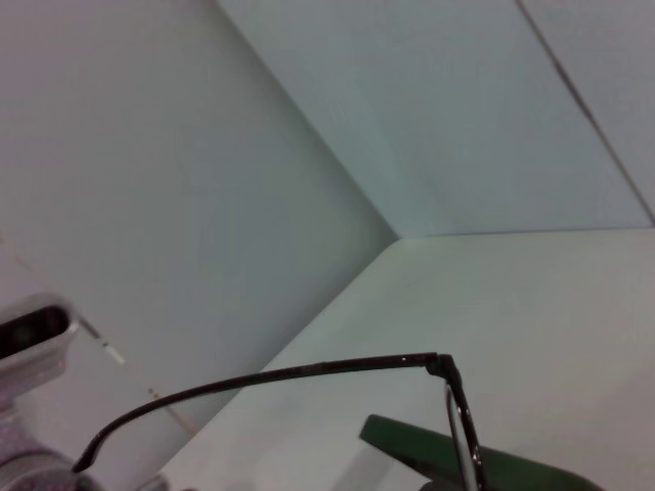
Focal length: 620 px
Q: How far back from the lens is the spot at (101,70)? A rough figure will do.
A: about 73 cm
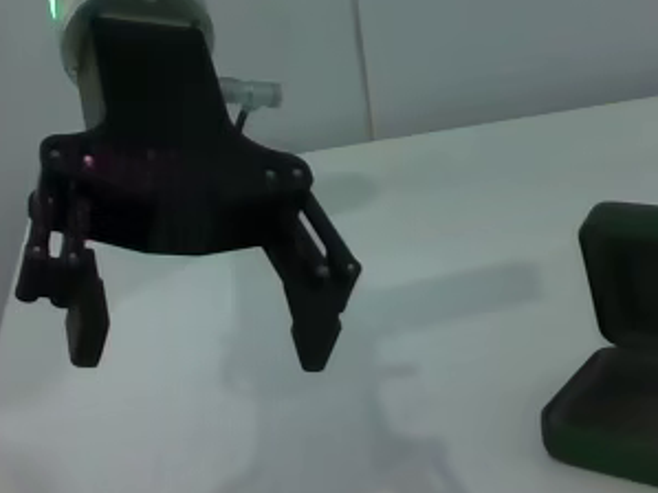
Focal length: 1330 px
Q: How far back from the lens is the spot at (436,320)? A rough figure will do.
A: about 59 cm
